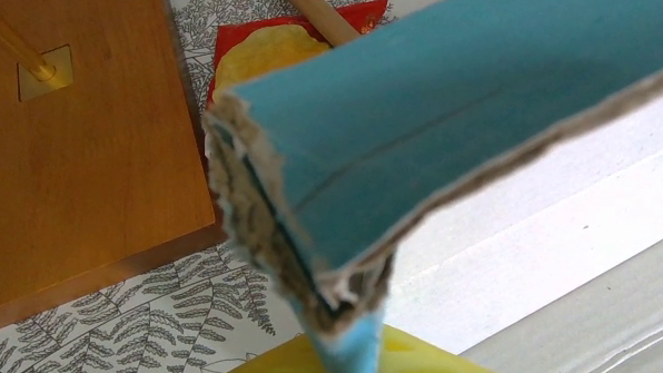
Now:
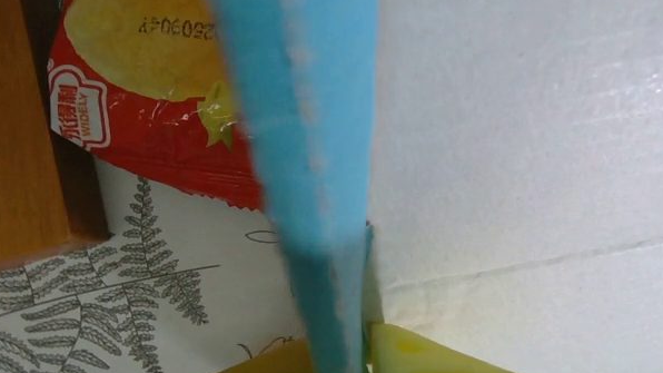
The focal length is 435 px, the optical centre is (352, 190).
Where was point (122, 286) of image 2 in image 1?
[241, 269]
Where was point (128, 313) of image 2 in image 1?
[246, 287]
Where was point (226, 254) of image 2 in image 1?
hidden
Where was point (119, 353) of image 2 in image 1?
[240, 317]
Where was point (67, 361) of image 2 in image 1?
[203, 326]
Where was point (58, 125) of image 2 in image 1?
[209, 152]
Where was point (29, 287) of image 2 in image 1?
[176, 277]
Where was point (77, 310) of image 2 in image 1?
[210, 289]
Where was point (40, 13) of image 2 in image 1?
[192, 102]
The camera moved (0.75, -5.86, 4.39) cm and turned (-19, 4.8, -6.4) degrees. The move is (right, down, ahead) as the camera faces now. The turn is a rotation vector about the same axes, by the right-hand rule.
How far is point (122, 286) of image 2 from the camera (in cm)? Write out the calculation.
Match in image 1: (241, 269)
Lens distortion: small
With the camera's turn undone = (241, 269) rotated by (19, -4.8, 6.4) degrees = (201, 108)
Parallax in y = 108 − 286 = -178 px
Pixels from centre = 108 − 190 = -82 px
Depth = (focal length × move down − pixels from centre × move ahead) / parallax = (435 × (-5.86) − (-82) × 4.39) / (-178) = (-2549.1 − (-359.98)) / (-178) = -2189.12 / (-178) = 12.3 cm
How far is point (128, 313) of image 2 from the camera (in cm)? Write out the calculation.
Match in image 1: (246, 287)
Lens distortion: small
With the camera's turn undone = (246, 287) rotated by (19, -4.8, 6.4) degrees = (206, 127)
Parallax in y = 127 − 313 = -186 px
Pixels from centre = 127 − 190 = -63 px
Depth = (focal length × move down − pixels from centre × move ahead) / parallax = (435 × (-5.86) − (-63) × 4.39) / (-186) = (-2549.1 − (-276.57)) / (-186) = -2272.53 / (-186) = 12.2 cm
